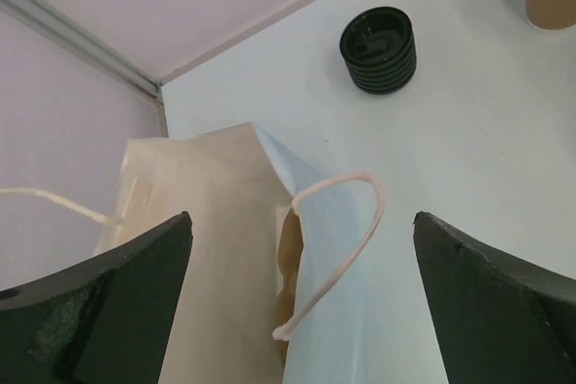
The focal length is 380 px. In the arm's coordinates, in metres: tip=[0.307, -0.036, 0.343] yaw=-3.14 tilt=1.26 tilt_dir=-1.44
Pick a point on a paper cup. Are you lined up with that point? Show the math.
Paper cup: at (553, 9)
Where the gripper would land if lowered straight down: (414, 276)
Offset right in the image ~ 0.183 m
Offset up in the image ~ 0.271 m
Image right, in the arm's axes = (cos(yaw), sin(yaw)) = (cos(-3.14), sin(-3.14)) = (-1.000, -0.002)
Image up, in the arm's axes = (-sin(yaw), cos(yaw)) = (0.002, -1.000)
Move = offset right * image right + offset up * image up = 0.183 * (-1.000, -0.002) + 0.271 * (0.002, -1.000) = (-0.182, -0.271) m
New position = tip + move = (0.307, -0.036) + (-0.182, -0.271) = (0.125, -0.307) m
Length of the move = sqrt((-0.182)**2 + (-0.271)**2) = 0.326 m
Lined up (within 0.02 m)? 0.326 >= 0.02, so no
